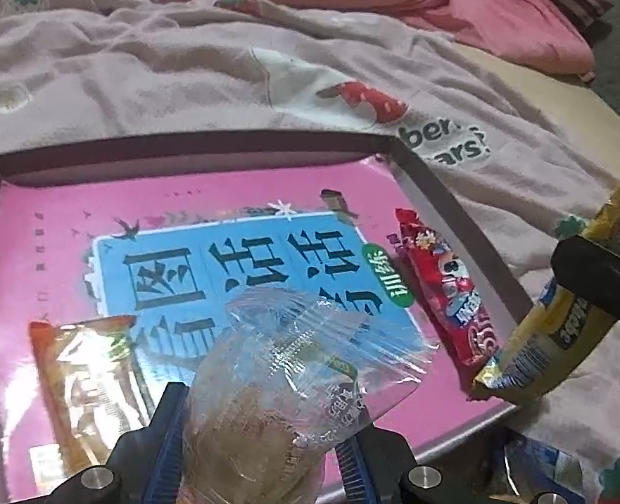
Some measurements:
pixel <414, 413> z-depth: 20.8 cm
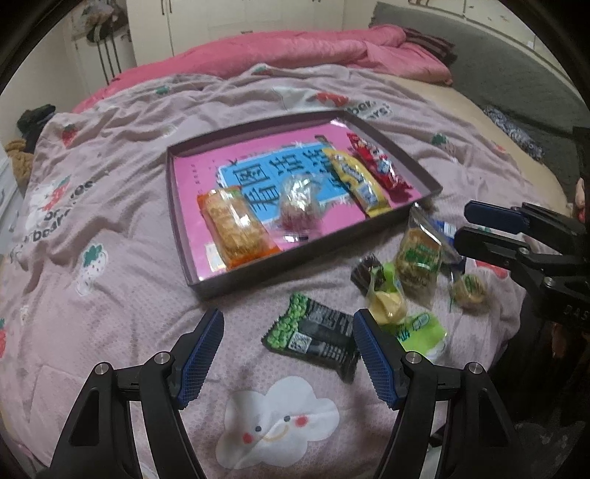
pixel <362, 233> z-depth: 21.2 cm
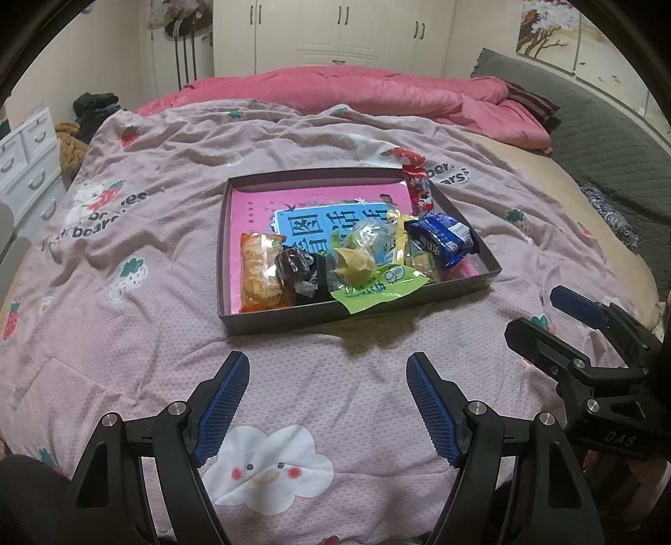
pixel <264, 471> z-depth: 14.8 cm
